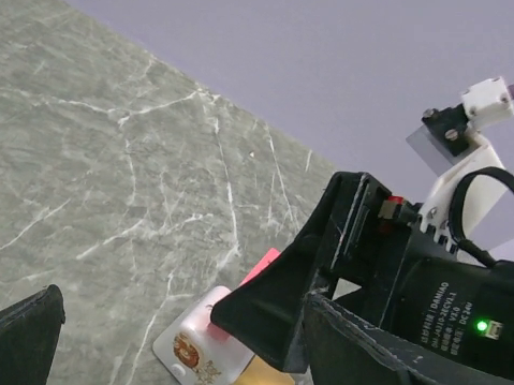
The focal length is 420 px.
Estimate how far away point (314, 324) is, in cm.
13.5
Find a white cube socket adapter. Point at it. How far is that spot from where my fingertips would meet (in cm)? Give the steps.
Where the fingertips would meet: at (181, 300), depth ≈ 14.9 cm
White cube socket adapter: at (205, 359), depth ≈ 29.1 cm
Forward = object depth - fingertip depth = 29.1 - 14.9 = 14.2 cm
Right of the fingertips ≈ 1.1 cm
Down from the fingertips ≈ 5.8 cm
Distance = √(forward² + right² + down²) = √(14.2² + 1.1² + 5.8²) = 15.4 cm
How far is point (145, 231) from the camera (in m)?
0.390
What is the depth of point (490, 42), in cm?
52.8
